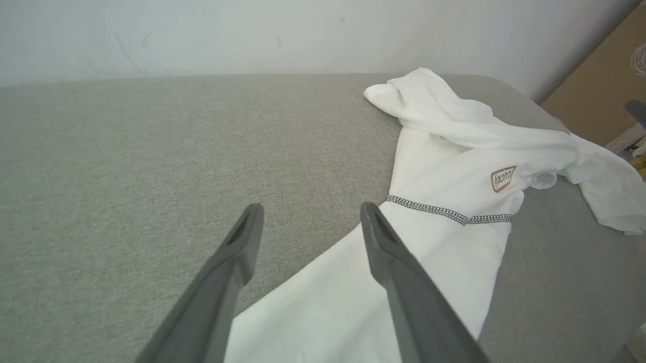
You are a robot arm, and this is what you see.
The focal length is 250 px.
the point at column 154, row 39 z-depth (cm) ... 40
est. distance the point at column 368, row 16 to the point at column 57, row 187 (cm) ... 54
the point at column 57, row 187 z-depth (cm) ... 20
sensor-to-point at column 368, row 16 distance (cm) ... 49
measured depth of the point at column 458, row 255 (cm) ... 23
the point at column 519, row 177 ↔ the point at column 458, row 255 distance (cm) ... 12
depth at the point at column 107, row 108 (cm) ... 27
